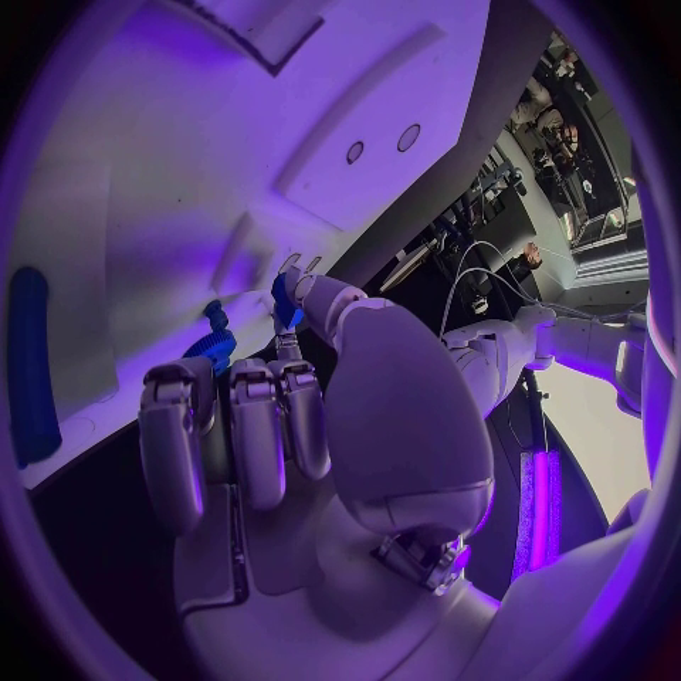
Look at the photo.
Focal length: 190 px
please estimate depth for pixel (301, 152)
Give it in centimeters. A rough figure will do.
Approximately 8 cm
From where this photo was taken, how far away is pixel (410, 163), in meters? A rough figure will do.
Approximately 0.13 m
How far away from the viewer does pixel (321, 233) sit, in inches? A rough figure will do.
Approximately 6 in
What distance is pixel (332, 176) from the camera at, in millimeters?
Approximately 98 mm
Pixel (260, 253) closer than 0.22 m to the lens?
Yes
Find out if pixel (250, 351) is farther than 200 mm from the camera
Yes
